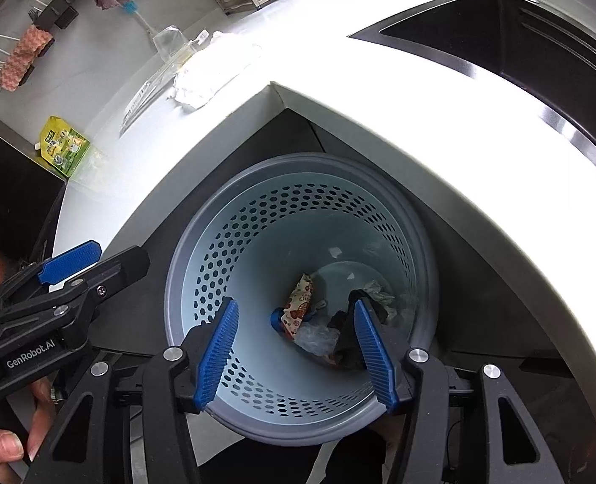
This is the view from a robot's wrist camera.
Question: I'd like the distance from the camera to point (x=103, y=183). Report lengths in centimetres. Leave out the unit.
Answer: 31.0

Question: Which object, point (x=403, y=103) or point (x=349, y=402), has more distance to the camera?
Answer: point (x=349, y=402)

Question: Depth of point (x=163, y=255) from the viewer, in centimetres? Leave out the unit.
Answer: 29.4

Question: closest to cam between point (x=378, y=247) and point (x=206, y=399)?
Answer: point (x=206, y=399)

Question: need distance point (x=285, y=370) to point (x=378, y=247)
Report lengths in centimetres. Leave out the unit.
Answer: 20.9

Question: How far does point (x=285, y=370) lie from the point of view of this shot, in centimetres? Leave out the unit.
Answer: 33.1

Question: What's the distance between point (x=206, y=399) and point (x=403, y=103), in centimetres? Leave out the unit.
Answer: 18.4

